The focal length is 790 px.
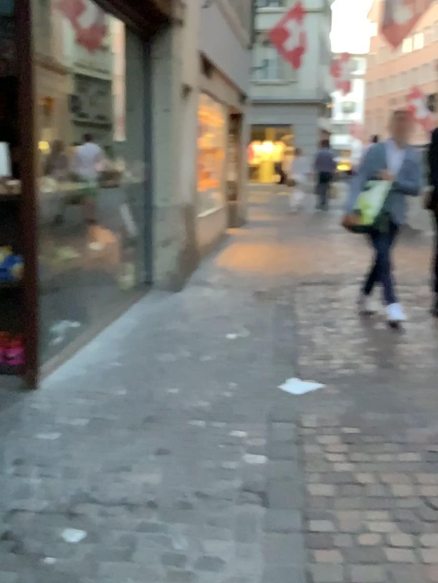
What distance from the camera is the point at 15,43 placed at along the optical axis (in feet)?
13.6

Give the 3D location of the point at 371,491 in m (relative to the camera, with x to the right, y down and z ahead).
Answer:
(0.57, 0.75, 3.02)

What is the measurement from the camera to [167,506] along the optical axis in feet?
9.43

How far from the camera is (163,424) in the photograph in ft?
12.3

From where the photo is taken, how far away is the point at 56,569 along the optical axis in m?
2.41

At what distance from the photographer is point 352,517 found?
281cm

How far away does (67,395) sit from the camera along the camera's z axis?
164 inches

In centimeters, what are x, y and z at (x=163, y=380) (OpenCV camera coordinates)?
(-31, 50, 449)

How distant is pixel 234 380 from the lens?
14.9 ft

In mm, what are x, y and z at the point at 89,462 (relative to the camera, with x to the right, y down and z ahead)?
(-529, 696, 3270)

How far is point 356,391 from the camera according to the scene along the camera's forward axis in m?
4.33

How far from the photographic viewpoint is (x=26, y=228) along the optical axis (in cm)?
458
